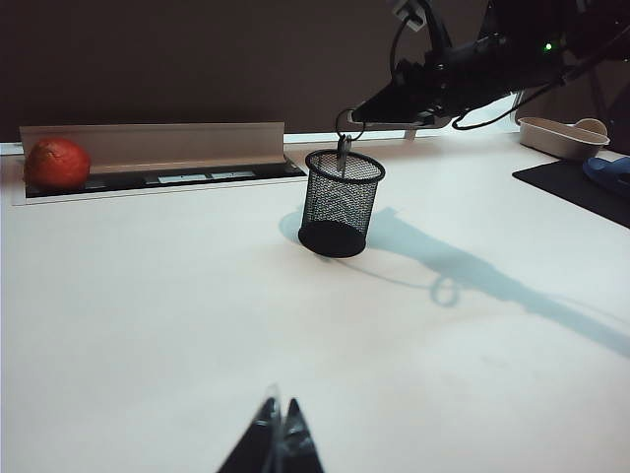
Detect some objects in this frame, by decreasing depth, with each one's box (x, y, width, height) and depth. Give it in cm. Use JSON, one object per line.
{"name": "beige oval dish", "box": [519, 117, 91, 45], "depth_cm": 96.3}
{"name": "black mat", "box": [513, 162, 117, 67], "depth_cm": 85.6}
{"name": "red round fruit", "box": [25, 137, 66, 53], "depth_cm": 54.0}

